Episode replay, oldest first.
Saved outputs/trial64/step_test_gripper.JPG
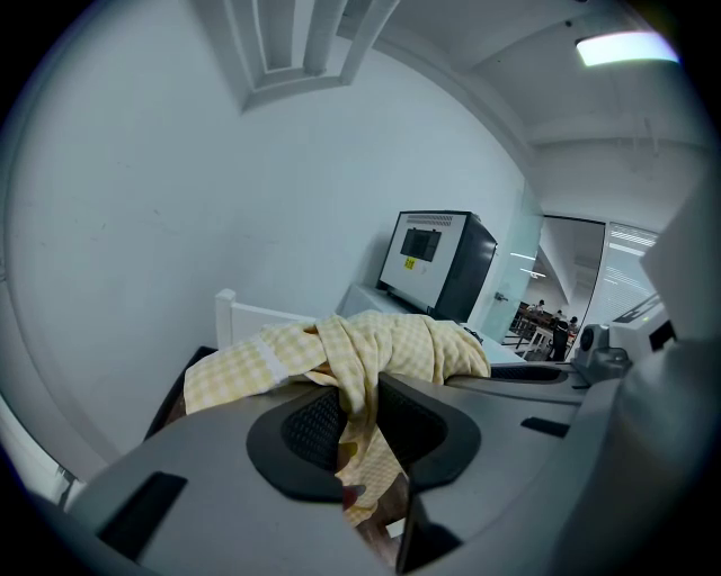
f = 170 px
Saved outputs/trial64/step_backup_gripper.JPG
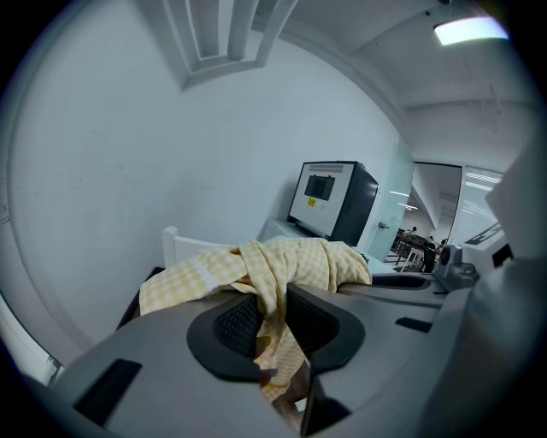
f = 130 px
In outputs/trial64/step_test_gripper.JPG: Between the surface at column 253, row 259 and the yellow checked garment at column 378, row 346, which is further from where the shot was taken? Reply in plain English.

I'd go with the surface at column 253, row 259.

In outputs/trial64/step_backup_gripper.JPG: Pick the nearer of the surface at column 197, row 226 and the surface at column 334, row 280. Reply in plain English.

The surface at column 334, row 280, I think.

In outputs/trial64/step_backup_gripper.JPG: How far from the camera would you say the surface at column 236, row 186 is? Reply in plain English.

Looks like 943 mm.

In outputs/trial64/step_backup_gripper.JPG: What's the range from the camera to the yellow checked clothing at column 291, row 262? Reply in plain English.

It's about 102 mm away.

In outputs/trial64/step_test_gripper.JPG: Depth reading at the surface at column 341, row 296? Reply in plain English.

Close to 1097 mm.

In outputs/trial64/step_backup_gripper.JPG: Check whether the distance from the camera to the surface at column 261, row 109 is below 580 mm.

no

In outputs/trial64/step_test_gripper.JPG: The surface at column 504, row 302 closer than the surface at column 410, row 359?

no

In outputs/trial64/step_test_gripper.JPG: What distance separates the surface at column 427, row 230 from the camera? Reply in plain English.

It's about 725 mm away.

